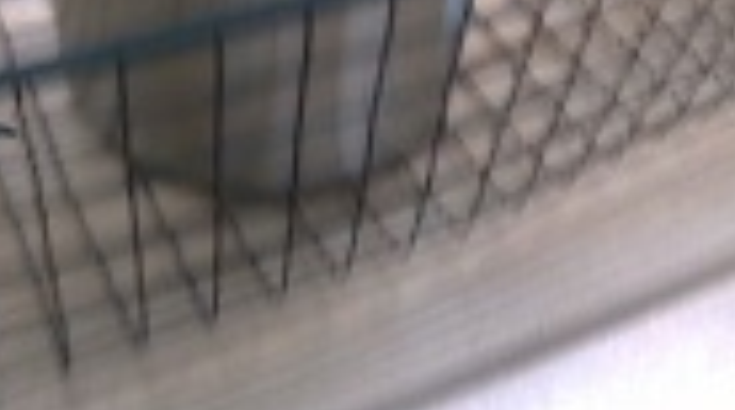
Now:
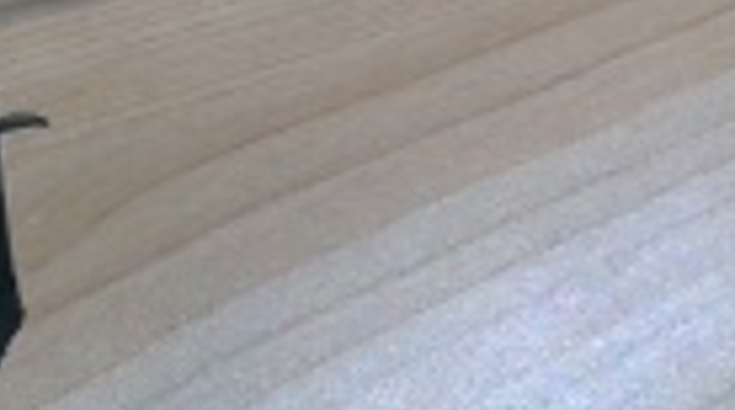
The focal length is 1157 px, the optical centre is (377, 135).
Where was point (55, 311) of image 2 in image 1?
out of view
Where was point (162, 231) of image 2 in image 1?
out of view
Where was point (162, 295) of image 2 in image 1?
out of view
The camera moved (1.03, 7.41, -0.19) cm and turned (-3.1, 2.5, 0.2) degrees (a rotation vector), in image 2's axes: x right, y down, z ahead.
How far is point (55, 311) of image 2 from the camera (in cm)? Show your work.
In image 1: out of view, so can't triangulate
Depth ~ 15.6 cm
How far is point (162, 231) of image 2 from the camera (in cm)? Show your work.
In image 1: out of view, so can't triangulate
Depth ~ 16.6 cm
